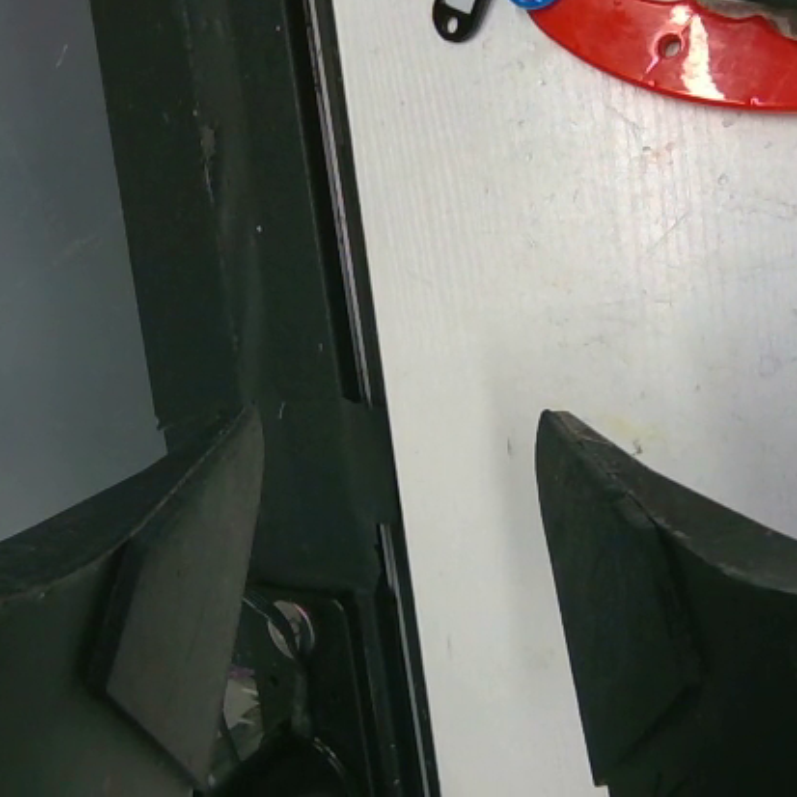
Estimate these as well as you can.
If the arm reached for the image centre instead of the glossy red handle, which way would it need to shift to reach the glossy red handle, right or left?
right
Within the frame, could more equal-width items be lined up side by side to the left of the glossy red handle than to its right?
yes
